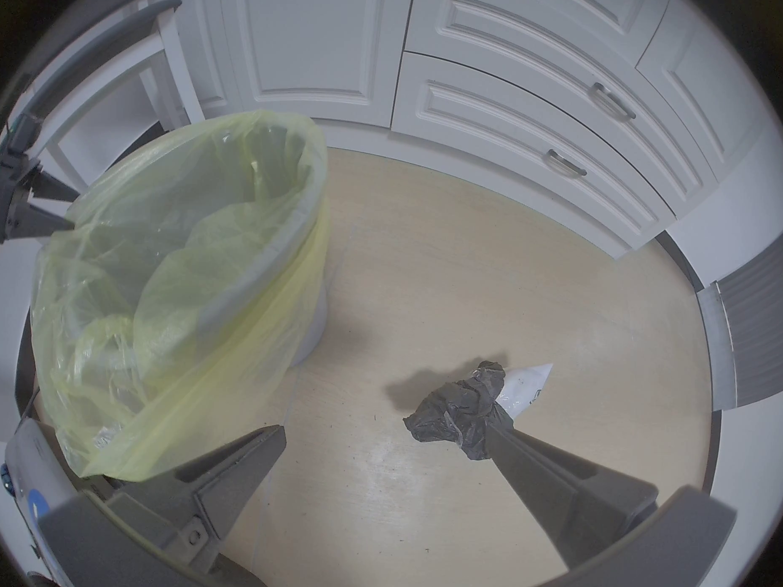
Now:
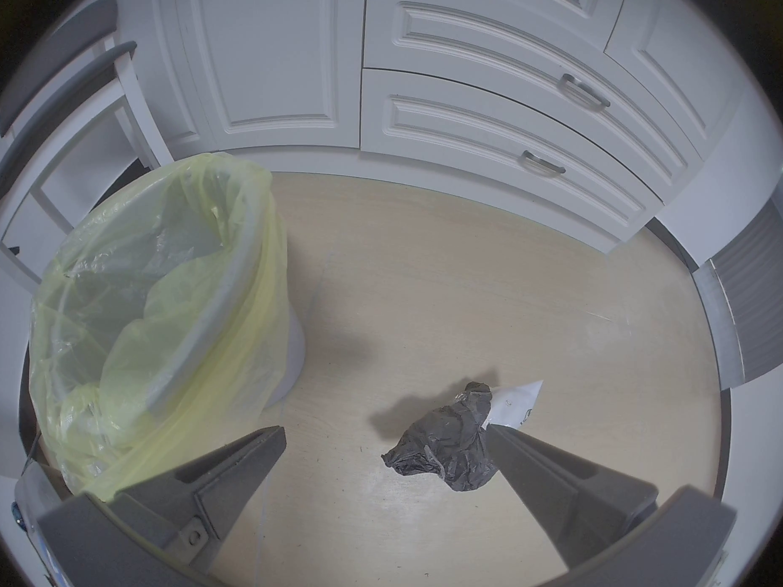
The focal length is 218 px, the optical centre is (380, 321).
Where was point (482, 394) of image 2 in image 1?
[496, 372]
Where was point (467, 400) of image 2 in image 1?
[481, 376]
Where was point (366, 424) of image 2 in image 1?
[381, 393]
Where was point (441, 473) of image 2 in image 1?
[458, 439]
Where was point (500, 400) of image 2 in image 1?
[513, 378]
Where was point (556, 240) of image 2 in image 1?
[570, 240]
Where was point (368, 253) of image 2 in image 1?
[392, 230]
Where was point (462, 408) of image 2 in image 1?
[476, 383]
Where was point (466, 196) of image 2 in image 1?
[489, 187]
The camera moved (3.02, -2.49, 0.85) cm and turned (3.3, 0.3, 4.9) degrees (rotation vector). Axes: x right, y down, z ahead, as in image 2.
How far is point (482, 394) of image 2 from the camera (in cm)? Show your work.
Same point in image 1: (496, 372)
Lens distortion: too large to triangulate
Estimated depth ≈ 26.8 cm
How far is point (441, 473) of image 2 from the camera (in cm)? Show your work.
Same point in image 1: (458, 439)
Lens distortion: too large to triangulate
Estimated depth ≈ 18.7 cm
